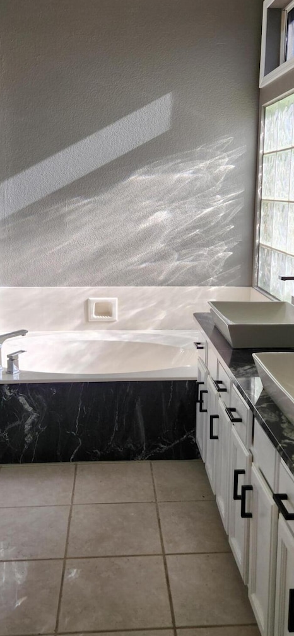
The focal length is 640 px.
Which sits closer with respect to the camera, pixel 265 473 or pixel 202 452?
pixel 265 473

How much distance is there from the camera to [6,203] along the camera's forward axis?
3.80 metres

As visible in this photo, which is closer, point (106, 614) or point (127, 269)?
point (106, 614)

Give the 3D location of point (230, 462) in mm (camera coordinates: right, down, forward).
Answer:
(282, 489, 2170)

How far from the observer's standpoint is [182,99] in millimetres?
3750

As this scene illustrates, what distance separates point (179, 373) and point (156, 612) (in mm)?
1204

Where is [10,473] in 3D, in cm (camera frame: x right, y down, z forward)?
(-64, 72, 299)

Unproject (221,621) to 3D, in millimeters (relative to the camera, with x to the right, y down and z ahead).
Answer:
(230, 939, 2011)

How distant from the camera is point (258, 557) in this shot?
1.80 m

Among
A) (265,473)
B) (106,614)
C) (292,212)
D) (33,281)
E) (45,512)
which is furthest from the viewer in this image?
(33,281)

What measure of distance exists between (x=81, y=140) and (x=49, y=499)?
6.86 feet

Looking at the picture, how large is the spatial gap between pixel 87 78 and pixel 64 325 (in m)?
1.48

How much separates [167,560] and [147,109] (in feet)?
8.36

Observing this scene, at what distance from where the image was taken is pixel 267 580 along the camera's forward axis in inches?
65.9

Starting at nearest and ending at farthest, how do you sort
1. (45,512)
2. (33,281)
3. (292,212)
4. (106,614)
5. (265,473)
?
(265,473), (106,614), (45,512), (292,212), (33,281)

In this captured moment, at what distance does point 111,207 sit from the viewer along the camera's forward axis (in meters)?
3.84

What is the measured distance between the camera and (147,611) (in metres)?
2.05

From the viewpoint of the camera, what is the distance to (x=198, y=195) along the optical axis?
3.85 m

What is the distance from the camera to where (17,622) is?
201cm

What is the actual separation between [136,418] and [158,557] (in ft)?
2.65

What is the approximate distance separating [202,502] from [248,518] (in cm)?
85

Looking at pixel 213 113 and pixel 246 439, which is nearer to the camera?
pixel 246 439

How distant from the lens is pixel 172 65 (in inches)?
146
